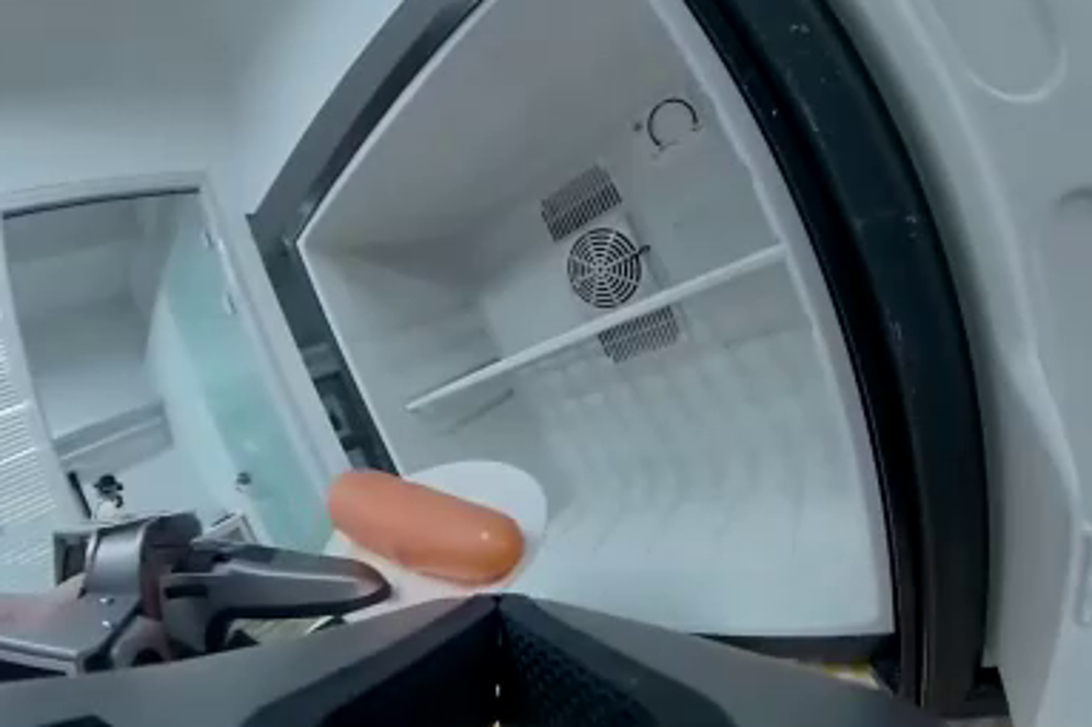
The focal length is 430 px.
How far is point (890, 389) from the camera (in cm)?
11.3
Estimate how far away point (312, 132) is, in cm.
133.2
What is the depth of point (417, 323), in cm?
44.3
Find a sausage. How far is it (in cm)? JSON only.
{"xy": [434, 534], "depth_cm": 18.3}
